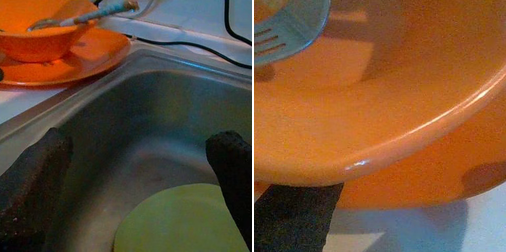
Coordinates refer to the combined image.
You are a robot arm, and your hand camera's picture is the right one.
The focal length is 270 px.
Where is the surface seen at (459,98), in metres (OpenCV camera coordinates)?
(0.019, -0.007, 0.063)

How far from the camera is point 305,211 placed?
0.227ft

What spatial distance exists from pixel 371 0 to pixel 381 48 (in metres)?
0.04

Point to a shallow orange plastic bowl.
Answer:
[388, 100]

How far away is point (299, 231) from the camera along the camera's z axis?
68 millimetres

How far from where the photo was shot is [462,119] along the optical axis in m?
0.06

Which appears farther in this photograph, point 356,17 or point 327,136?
point 356,17

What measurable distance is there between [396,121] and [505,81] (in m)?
0.03

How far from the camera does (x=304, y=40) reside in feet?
0.34

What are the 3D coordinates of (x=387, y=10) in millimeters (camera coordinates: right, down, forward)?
(4, -62, 147)

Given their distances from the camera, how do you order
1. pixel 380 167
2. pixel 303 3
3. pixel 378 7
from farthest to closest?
pixel 378 7 → pixel 303 3 → pixel 380 167

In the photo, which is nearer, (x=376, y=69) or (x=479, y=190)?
(x=479, y=190)

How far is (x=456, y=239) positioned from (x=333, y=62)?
0.09 metres

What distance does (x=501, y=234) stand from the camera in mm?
111

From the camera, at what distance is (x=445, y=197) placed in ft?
0.31

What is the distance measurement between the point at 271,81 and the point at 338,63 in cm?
3.2

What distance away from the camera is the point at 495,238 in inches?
4.35

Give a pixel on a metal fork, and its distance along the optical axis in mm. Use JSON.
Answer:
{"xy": [262, 43], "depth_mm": 102}

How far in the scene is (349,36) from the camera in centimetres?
13.7
